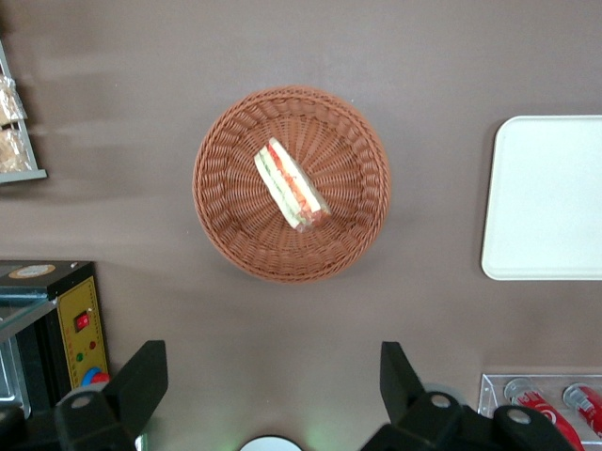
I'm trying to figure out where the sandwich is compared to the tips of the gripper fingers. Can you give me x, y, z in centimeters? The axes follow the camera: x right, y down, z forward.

(-0.6, -11.4, 33.1)

